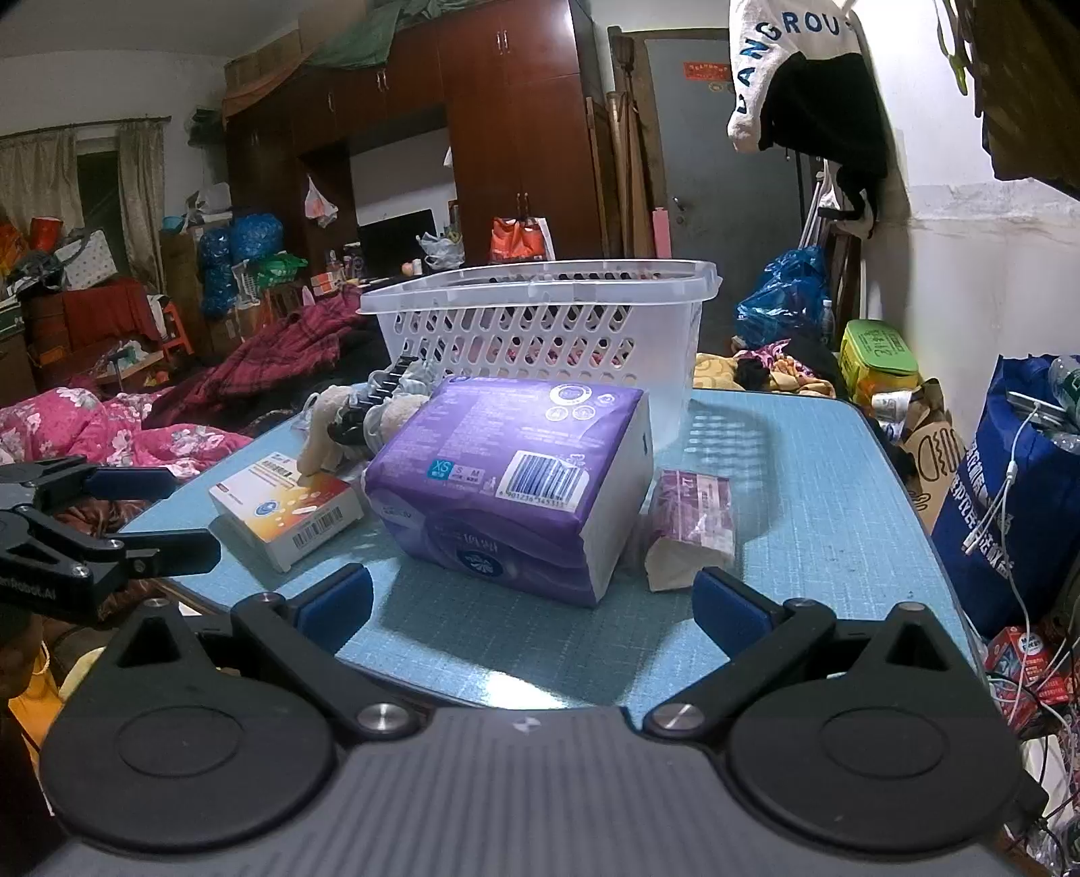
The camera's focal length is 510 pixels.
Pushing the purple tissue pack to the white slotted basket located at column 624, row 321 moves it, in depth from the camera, farther
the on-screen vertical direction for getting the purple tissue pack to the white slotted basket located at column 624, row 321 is up
